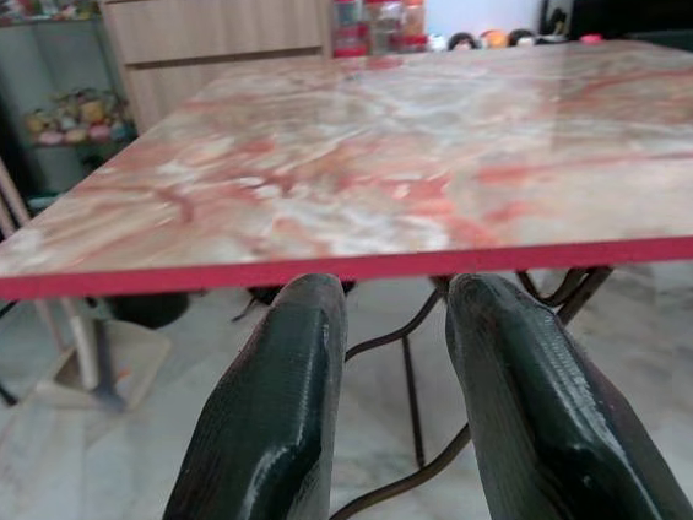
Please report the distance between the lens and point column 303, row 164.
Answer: About 490 millimeters.
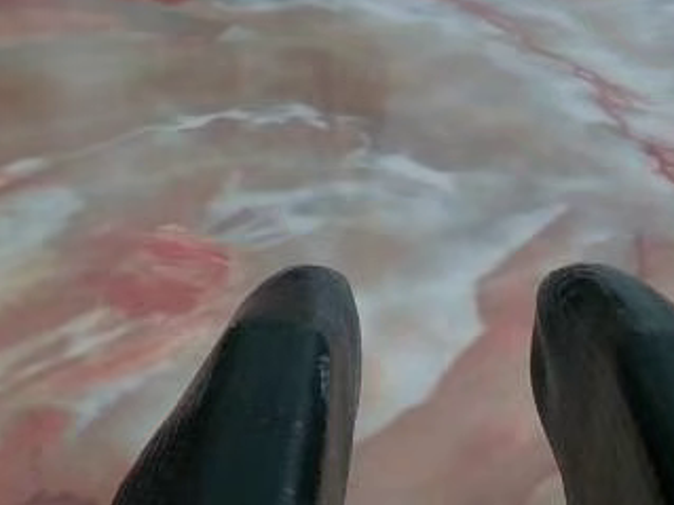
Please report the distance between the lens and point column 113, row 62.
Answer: About 393 millimeters.
